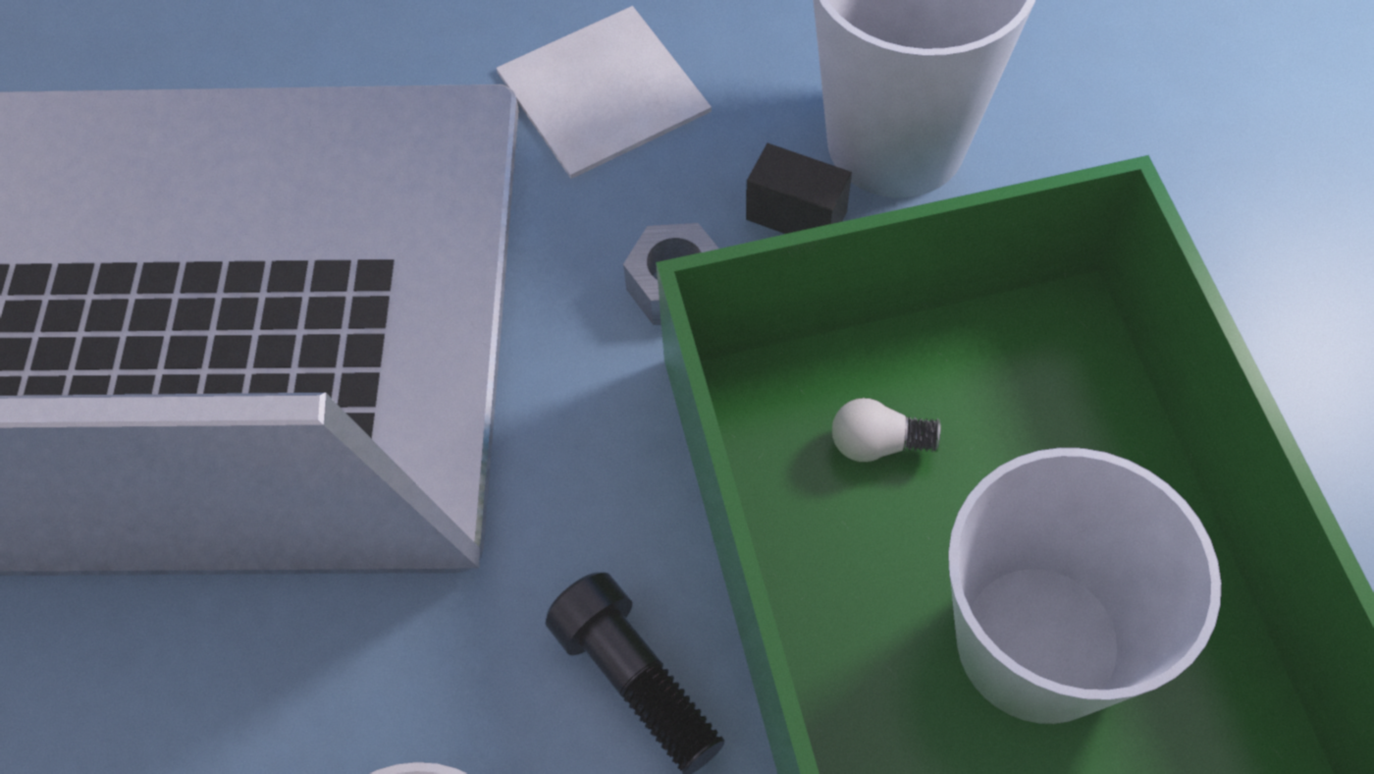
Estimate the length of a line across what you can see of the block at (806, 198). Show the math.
Actual span ≈ 4.6 cm
Opposite edges: (748, 178), (846, 212)
Span in the image = √((846 − 748)² + (212 − 178)²) = 104 px
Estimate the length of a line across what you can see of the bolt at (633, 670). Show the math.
Actual span ≈ 8.1 cm
Opposite edges: (567, 587), (707, 762)
Span in the image = √((707 − 567)² + (762 − 587)²) = 224 px
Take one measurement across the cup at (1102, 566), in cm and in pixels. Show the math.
Actual span ≈ 9.0 cm
Opposite edges: (955, 622), (1204, 529)
Span in the image = √((1204 − 955)² + (622 − 529)²) = 266 px
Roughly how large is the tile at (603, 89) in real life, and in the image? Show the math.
Actual span ≈ 7.6 cm
Opposite edges: (533, 123), (672, 57)
Span in the image = √((672 − 533)² + (123 − 57)²) = 154 px
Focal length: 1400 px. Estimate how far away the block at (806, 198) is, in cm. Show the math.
Depth = focal length × actual span / span in the image = 1400 × 4.6 / 104 = 61.9 cm
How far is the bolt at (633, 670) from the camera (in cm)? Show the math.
Depth = focal length × actual span / span in the image = 1400 × 8.1 / 224 = 50.6 cm
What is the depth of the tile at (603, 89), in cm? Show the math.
Depth = focal length × actual span / span in the image = 1400 × 7.6 / 154 = 69.1 cm
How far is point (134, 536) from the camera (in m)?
0.479
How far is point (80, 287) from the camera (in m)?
0.610
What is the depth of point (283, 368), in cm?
58.9
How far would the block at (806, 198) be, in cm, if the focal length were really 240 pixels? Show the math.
Depth = focal length × actual span / span in the image = 240 × 4.6 / 104 = 10.6 cm
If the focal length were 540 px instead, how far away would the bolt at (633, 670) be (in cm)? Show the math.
Depth = focal length × actual span / span in the image = 540 × 8.1 / 224 = 19.5 cm
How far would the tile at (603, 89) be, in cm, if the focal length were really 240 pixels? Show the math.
Depth = focal length × actual span / span in the image = 240 × 7.6 / 154 = 11.8 cm
